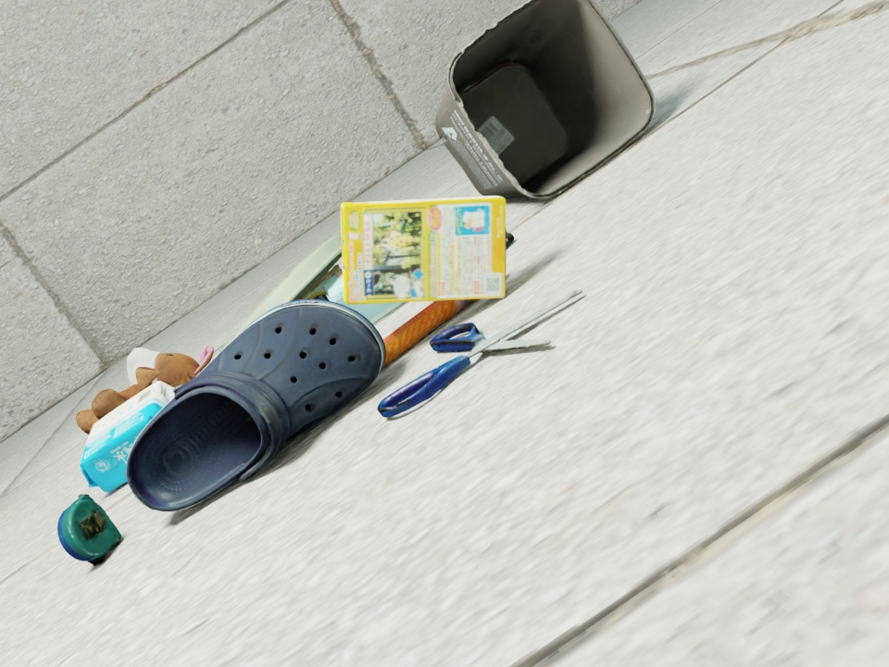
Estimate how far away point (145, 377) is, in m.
1.11
